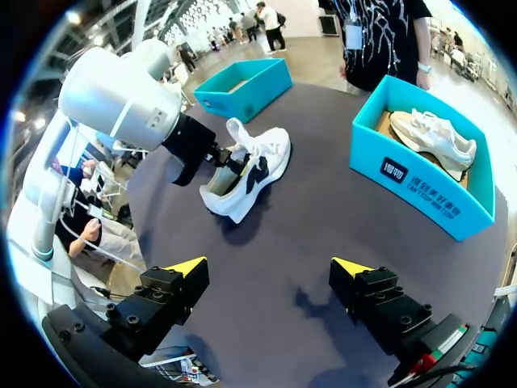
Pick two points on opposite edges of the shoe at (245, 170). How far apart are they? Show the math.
Actual size ≈ 20.8 cm
Opposite edges: (227, 215), (261, 135)
Size in pixels = √((261 − 227)² + (215 − 135)²) = 87 px
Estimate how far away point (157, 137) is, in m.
0.181
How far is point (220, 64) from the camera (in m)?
3.645
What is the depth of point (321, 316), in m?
0.264
